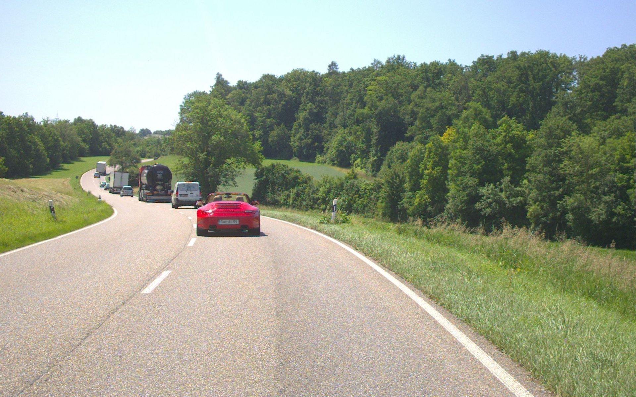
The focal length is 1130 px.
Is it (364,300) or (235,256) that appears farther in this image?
(235,256)

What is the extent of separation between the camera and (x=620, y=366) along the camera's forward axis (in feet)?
28.2

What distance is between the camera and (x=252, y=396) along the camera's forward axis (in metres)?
8.07

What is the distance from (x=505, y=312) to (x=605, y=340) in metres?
1.80

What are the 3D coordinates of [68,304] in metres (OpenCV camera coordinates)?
(-3.10, 1.37, 14.23)

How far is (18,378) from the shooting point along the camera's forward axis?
885 centimetres

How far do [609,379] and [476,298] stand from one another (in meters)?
5.86

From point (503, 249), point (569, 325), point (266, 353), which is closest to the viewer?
point (266, 353)

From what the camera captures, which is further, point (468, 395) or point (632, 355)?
point (632, 355)

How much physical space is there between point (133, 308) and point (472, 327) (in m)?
4.19

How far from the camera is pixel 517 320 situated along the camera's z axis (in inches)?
453

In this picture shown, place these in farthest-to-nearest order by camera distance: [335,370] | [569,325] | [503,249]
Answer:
[503,249] > [569,325] > [335,370]

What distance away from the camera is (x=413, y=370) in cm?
925

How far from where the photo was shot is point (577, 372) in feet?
27.5

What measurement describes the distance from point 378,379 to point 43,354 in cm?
314

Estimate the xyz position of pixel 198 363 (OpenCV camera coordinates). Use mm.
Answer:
(-983, 1407, 9508)

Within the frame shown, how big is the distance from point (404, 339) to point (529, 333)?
1.21m

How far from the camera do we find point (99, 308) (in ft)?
45.1

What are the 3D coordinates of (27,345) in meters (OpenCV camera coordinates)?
(-2.67, 1.40, 10.54)

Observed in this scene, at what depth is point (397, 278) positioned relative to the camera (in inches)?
710

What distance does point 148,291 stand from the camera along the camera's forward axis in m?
15.8

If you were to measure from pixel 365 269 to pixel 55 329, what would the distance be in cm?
886

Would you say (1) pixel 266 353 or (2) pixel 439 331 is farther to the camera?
(2) pixel 439 331
